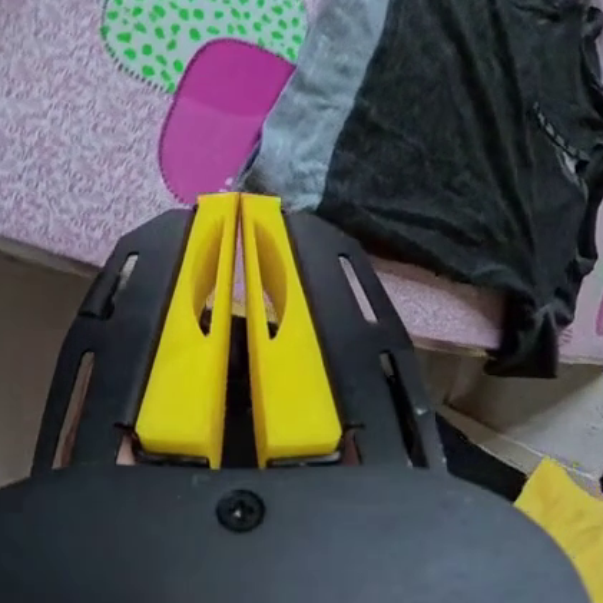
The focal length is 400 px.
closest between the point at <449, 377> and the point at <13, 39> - The point at <13, 39>
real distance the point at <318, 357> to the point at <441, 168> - 11.7 inches
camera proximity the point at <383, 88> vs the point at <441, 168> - The point at <383, 88>
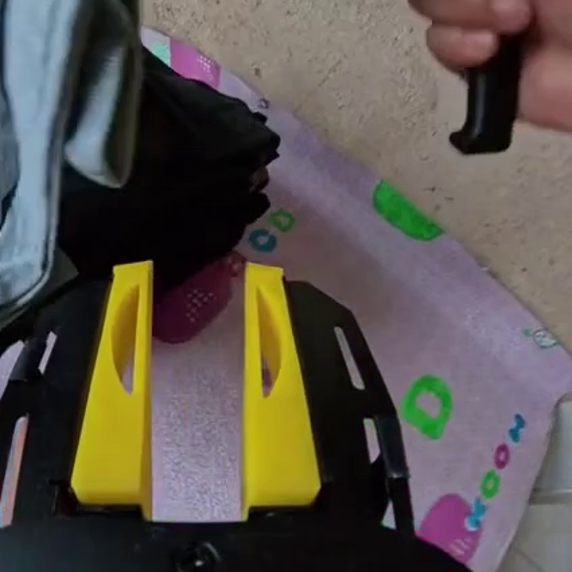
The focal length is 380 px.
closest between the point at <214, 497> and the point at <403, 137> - The point at <214, 497>
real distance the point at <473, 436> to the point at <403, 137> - 18.8 inches
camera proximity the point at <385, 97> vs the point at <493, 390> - The point at <385, 97>
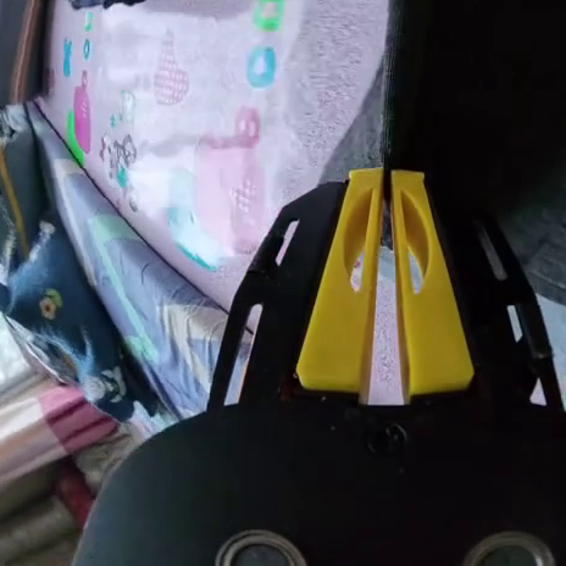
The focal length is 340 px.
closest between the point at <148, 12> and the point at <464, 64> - The point at <464, 64>
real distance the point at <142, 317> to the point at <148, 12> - 18.0 inches
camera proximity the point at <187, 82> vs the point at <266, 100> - The point at <266, 100>
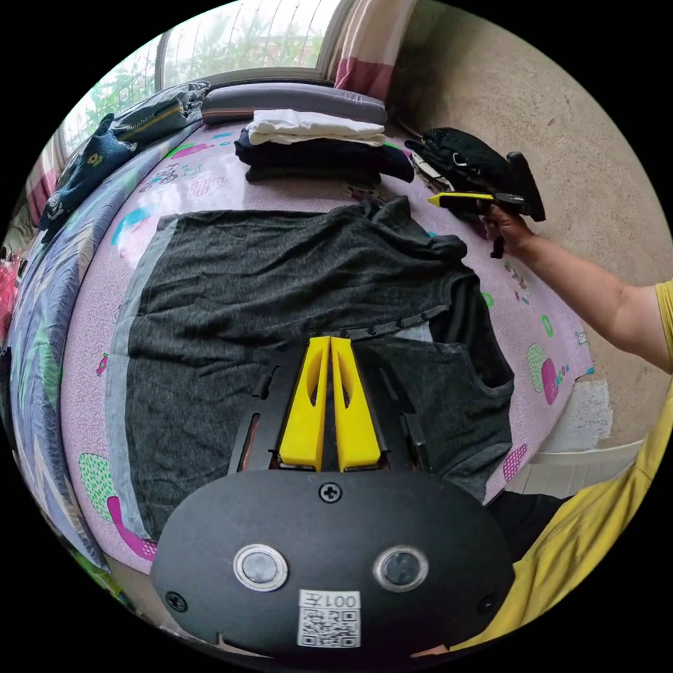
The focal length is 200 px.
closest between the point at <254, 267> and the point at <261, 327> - The point at <261, 327>
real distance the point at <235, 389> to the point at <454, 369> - 11.0 inches
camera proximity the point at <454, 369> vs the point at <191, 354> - The point at <191, 354>
